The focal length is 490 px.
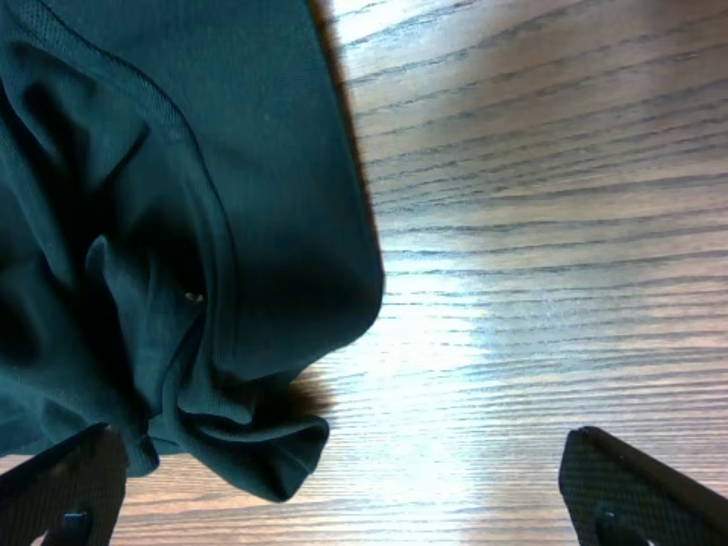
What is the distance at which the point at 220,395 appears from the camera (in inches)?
7.92

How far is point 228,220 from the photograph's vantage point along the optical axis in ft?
0.593

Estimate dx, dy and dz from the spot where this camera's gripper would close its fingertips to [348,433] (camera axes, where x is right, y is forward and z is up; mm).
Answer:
(-4, 147, -44)

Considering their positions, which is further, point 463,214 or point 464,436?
point 464,436

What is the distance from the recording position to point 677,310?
17.8 centimetres

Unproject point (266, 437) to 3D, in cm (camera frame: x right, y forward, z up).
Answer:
(-4.5, 22.5, -7.6)

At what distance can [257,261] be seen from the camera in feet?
0.617

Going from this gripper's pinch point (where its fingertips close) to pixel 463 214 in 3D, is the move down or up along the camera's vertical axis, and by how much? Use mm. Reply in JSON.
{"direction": "up", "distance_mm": 55}

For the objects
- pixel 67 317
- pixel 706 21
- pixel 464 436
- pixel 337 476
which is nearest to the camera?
pixel 706 21

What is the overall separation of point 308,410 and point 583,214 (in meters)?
0.150

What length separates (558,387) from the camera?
0.671ft

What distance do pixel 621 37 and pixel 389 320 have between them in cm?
12.3

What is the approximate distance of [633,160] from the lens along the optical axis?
0.507 ft

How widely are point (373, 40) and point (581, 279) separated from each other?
0.356 feet

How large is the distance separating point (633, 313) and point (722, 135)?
2.57 inches

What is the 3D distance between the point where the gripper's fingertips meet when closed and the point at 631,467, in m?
0.049

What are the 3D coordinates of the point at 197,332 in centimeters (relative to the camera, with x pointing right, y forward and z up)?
(-6.7, 19.6, -2.4)

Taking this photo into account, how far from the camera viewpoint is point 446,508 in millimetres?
257

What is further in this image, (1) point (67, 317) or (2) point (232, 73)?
(1) point (67, 317)

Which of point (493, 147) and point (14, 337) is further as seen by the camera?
point (14, 337)

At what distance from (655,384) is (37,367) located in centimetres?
25.2

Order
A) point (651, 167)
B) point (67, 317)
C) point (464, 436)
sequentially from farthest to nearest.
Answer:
point (464, 436) > point (67, 317) > point (651, 167)

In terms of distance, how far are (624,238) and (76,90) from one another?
0.192m

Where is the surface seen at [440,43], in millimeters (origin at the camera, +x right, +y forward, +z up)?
(23, 147, 68)

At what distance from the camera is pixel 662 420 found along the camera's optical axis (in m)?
0.204

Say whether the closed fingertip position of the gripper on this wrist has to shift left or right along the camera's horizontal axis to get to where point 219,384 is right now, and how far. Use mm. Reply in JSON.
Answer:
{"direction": "left", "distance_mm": 56}

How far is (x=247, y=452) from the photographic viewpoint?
231 mm
